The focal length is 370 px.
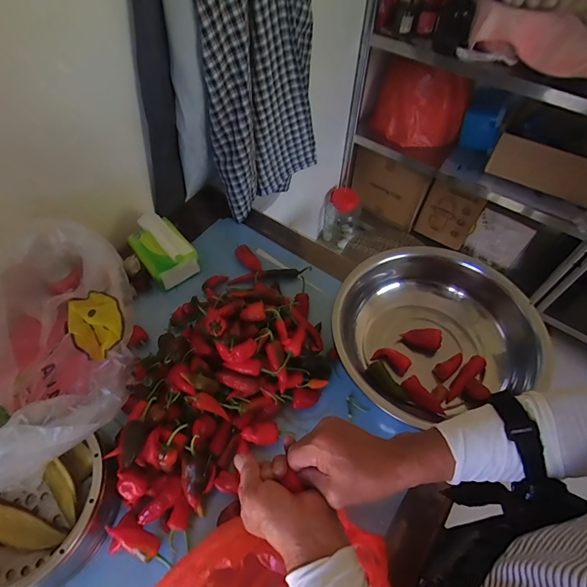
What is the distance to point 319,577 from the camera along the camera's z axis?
31.5 cm

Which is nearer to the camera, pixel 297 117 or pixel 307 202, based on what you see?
pixel 297 117

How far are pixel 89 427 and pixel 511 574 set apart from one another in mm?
475

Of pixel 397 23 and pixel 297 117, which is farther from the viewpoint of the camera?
pixel 397 23

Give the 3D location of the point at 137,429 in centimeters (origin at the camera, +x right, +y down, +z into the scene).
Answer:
(-23.1, 20.1, 54.8)

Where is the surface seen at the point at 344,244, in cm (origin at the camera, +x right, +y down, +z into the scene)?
(24.7, -24.1, 180.7)

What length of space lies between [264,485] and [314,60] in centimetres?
153.5

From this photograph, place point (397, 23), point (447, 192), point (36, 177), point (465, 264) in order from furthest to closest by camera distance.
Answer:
point (447, 192) > point (397, 23) > point (36, 177) > point (465, 264)

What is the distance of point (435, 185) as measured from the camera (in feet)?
4.871

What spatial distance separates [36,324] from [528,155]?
4.822ft

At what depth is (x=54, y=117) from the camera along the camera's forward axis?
80.7 centimetres

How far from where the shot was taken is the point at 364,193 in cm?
176.3

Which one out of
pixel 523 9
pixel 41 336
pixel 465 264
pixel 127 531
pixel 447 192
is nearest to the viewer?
pixel 127 531

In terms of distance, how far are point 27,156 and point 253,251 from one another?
0.554 m

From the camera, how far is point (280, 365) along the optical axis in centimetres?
62.3

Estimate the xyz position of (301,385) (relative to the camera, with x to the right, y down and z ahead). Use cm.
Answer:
(1.3, 16.1, 64.6)

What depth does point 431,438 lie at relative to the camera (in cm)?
37.5

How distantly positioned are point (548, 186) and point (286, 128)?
97.2 centimetres

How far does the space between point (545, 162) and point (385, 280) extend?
922mm

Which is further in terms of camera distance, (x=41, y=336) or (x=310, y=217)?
(x=310, y=217)

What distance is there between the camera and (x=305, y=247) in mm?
892

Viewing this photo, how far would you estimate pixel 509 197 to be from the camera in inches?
52.27

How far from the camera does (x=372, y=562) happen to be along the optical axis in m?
0.479
